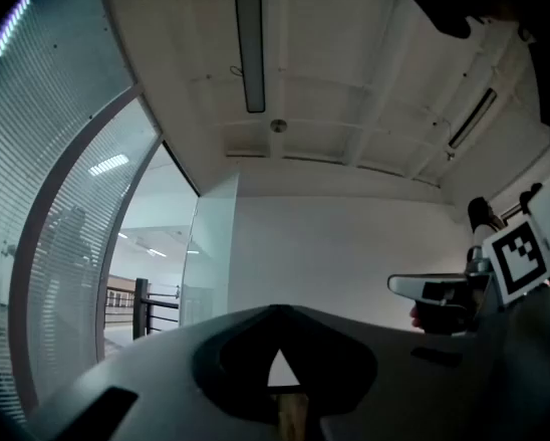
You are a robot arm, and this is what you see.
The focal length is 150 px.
Which is farther out, the point at (395,142) or the open doorway? (Use "n/a" if it's out of view.)
the open doorway

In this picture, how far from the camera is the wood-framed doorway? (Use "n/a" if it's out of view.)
n/a

Which one's further back, the point at (392,158) or the point at (161,225)?
the point at (392,158)

